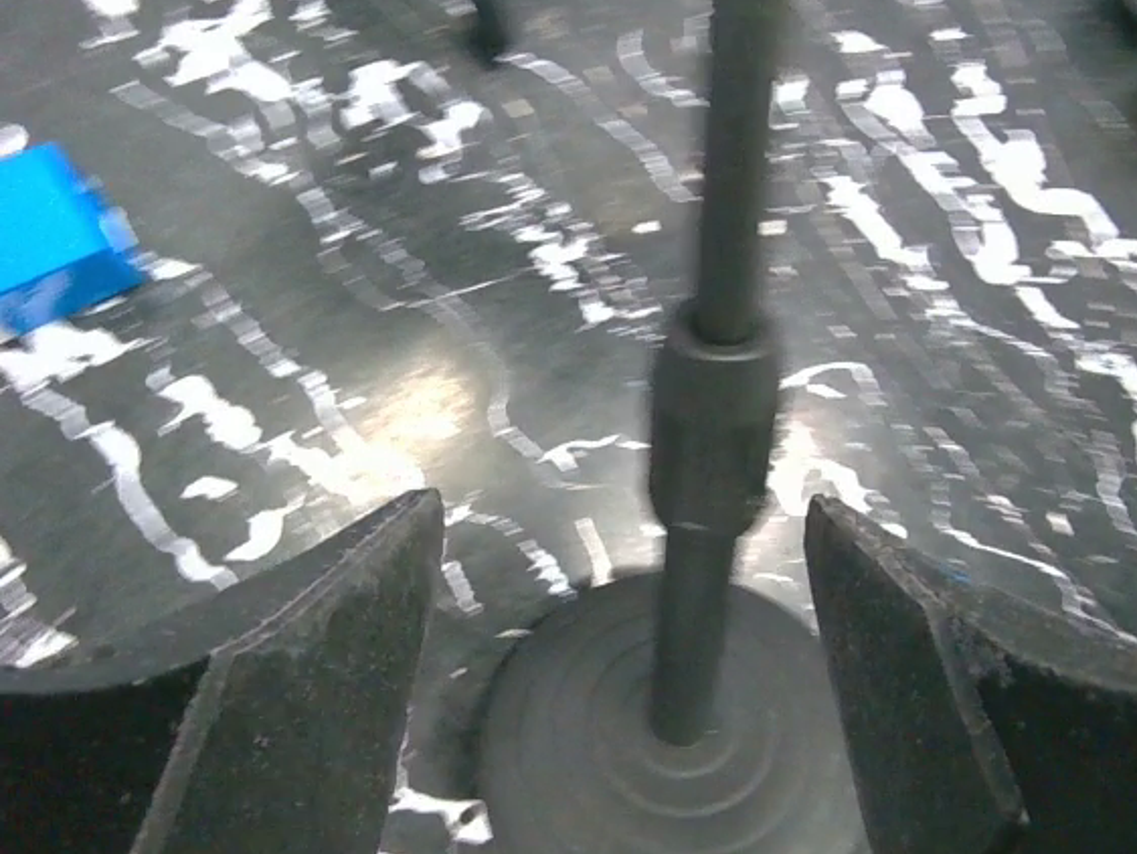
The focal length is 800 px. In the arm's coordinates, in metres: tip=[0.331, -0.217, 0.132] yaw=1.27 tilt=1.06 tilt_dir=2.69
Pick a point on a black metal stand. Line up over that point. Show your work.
Black metal stand: pixel (713, 409)
Going straight down, the gripper lands at: (533, 525)
Offset right in the image ≈ 0.010 m
Offset up in the image ≈ 0.017 m
Image right, in the arm's axes = (cos(yaw), sin(yaw)) = (cos(1.27), sin(1.27)) = (0.296, 0.955)
Image up, in the arm's axes = (-sin(yaw), cos(yaw)) = (-0.955, 0.296)
Move = offset right · image right + offset up · image up = 0.010 · (0.296, 0.955) + 0.017 · (-0.955, 0.296) = (-0.013, 0.015) m
New position = tip + move = (0.331, -0.217) + (-0.013, 0.015) = (0.318, -0.202) m
Distance to move = √((-0.013)² + 0.015²) = 0.01985 m
Already lined up (within 0.02 m)? 0.01985 < 0.02, so yes
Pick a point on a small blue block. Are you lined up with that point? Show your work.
Small blue block: pixel (51, 227)
Going straight down, the gripper lands at: (533, 525)
Offset right in the image ≈ -0.134 m
Offset up in the image ≈ 0.075 m
Image right, in the arm's axes = (cos(yaw), sin(yaw)) = (cos(1.27), sin(1.27)) = (0.296, 0.955)
Image up, in the arm's axes = (-sin(yaw), cos(yaw)) = (-0.955, 0.296)
Move = offset right · image right + offset up · image up = -0.134 · (0.296, 0.955) + 0.075 · (-0.955, 0.296) = (-0.111, -0.106) m
New position = tip + move = (0.331, -0.217) + (-0.111, -0.106) = (0.220, -0.323) m
Distance to move = √((-0.111)² + (-0.106)²) = 0.153 m
Lined up (within 0.02 m)? 0.153 ≥ 0.02, so no
